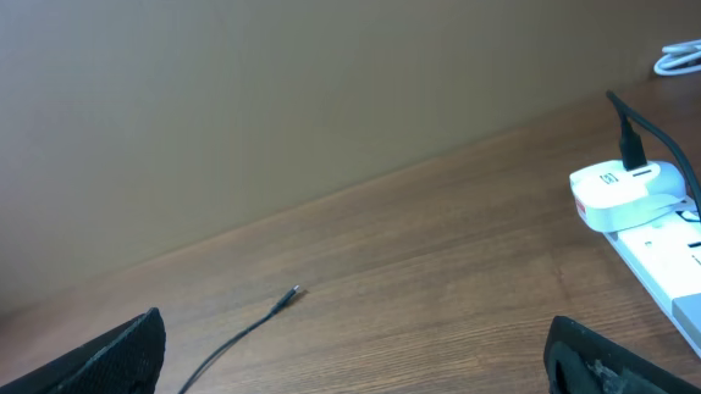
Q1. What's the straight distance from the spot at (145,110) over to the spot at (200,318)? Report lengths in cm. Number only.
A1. 34.1

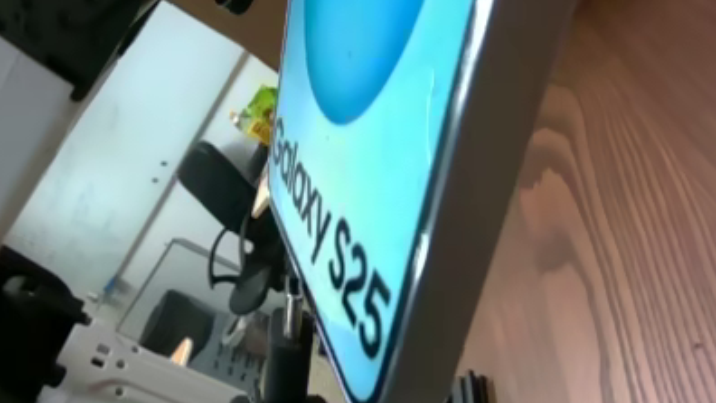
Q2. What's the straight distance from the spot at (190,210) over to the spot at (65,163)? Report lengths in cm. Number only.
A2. 67.2

